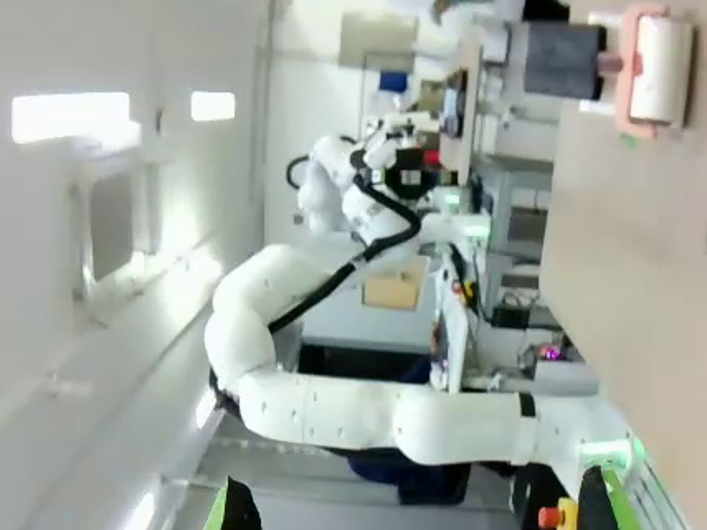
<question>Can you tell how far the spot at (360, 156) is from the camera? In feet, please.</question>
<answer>approximately 3.5 feet</answer>
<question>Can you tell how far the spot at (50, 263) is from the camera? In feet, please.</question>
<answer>approximately 8.1 feet</answer>
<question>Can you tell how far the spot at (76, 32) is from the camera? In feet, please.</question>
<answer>approximately 8.1 feet</answer>
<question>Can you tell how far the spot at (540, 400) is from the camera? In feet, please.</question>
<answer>approximately 3.0 feet</answer>
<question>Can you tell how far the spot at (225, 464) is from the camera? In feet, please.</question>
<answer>approximately 14.0 feet</answer>
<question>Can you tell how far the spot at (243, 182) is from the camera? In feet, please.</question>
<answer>approximately 17.1 feet</answer>
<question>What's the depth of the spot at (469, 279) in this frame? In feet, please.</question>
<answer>approximately 8.2 feet</answer>
